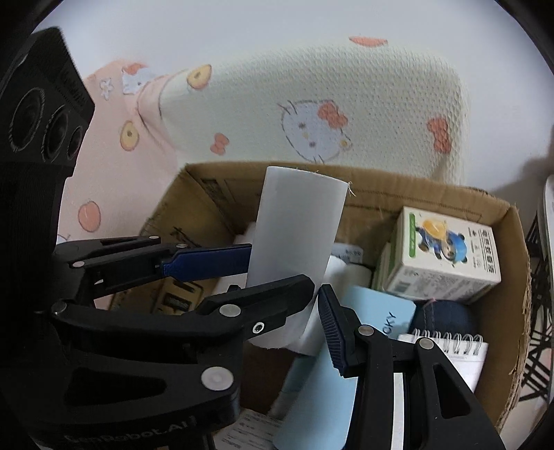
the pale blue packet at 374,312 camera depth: 13.2 centimetres
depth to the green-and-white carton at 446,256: 10.6 centimetres
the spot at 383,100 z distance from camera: 21.3 centimetres
